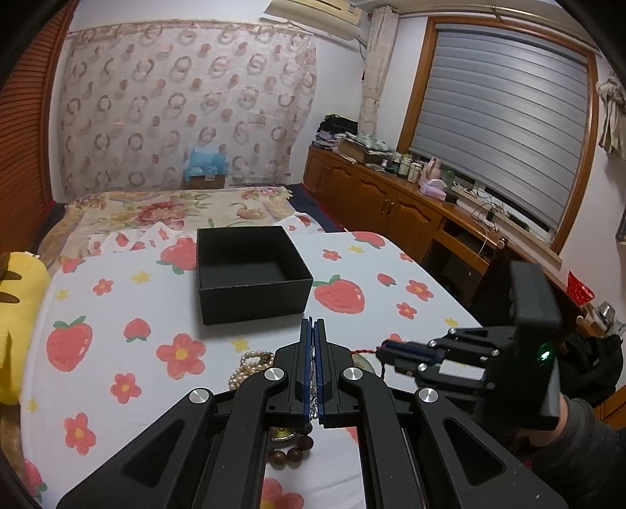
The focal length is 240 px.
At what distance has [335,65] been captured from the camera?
5.651ft

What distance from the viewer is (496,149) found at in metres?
1.15

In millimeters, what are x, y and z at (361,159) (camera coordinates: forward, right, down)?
(1690, 373, -817)

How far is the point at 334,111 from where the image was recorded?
2.04 m

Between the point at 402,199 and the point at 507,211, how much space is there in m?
0.77

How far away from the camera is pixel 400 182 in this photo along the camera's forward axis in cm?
155.4

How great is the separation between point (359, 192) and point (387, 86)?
1167mm

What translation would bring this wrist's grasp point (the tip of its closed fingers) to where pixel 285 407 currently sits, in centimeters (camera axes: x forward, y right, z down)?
(-6.2, -0.9, 1.1)

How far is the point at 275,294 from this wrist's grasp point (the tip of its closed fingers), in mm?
140

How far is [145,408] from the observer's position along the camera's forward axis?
154 millimetres

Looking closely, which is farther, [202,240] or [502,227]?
[502,227]

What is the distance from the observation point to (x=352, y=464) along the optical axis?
16.0 centimetres

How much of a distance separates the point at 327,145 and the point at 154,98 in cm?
161.4

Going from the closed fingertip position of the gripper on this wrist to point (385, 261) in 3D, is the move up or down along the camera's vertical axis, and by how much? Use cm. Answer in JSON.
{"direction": "up", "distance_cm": 4.5}

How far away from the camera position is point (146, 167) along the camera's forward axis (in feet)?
5.01

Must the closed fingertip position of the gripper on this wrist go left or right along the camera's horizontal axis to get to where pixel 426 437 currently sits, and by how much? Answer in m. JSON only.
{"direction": "right", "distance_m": 0.033}

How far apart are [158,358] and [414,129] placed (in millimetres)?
2221

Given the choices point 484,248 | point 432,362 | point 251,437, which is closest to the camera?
point 251,437

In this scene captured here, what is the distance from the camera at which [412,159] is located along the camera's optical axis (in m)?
1.86

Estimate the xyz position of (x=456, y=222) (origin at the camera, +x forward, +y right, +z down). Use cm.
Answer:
(115.3, 79.7, -24.5)

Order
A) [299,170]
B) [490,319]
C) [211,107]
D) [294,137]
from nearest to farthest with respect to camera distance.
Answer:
[490,319] < [211,107] < [294,137] < [299,170]

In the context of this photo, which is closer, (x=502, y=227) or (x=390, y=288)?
(x=390, y=288)

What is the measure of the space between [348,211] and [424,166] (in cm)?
72.7

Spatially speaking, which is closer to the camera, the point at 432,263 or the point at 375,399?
the point at 375,399

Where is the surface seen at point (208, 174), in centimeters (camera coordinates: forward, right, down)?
(172.9, -84.8, -74.4)

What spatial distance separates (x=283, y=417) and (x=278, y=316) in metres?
0.23

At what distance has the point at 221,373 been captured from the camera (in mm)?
212
